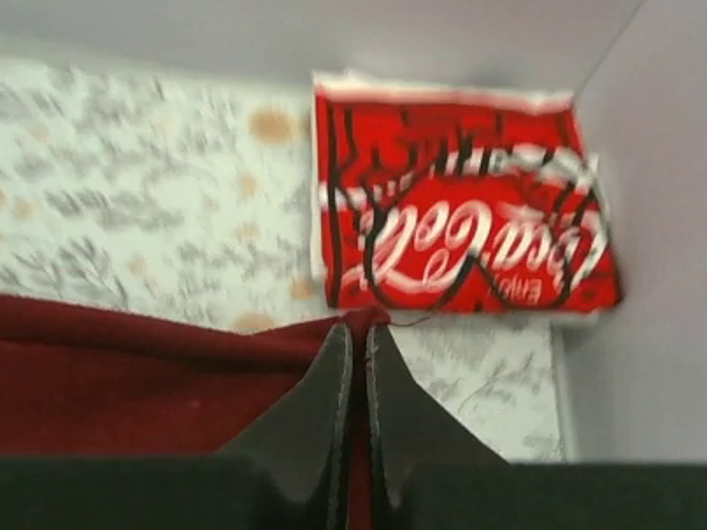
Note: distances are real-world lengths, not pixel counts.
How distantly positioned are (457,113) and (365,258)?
172mm

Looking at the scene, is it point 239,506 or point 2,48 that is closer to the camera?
point 239,506

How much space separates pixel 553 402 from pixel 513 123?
24.2 cm

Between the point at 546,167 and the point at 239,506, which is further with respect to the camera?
the point at 546,167

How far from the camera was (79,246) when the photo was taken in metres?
0.531

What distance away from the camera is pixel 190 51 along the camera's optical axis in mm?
629

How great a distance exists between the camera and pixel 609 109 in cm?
60.0

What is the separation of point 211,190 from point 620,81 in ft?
1.187

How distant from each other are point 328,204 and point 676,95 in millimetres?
274

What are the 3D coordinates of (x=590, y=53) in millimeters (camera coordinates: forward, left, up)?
(615, -215, 192)

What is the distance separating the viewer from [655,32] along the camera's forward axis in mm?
543

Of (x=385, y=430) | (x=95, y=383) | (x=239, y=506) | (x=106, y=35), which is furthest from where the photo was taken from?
(x=106, y=35)

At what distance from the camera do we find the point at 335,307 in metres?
0.515

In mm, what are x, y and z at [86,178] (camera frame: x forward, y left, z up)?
(560, 216, 70)

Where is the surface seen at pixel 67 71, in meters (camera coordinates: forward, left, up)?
(0.604, 0.251, 0.170)

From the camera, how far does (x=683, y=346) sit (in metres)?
0.469

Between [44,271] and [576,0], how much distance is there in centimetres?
47.7

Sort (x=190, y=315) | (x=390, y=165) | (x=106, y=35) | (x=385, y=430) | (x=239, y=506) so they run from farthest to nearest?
(x=106, y=35), (x=390, y=165), (x=190, y=315), (x=385, y=430), (x=239, y=506)

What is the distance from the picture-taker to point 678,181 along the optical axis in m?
0.495

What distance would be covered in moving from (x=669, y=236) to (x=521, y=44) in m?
0.224

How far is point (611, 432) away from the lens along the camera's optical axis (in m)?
0.539

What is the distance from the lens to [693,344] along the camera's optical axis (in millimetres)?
459

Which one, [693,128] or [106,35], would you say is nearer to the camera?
[693,128]
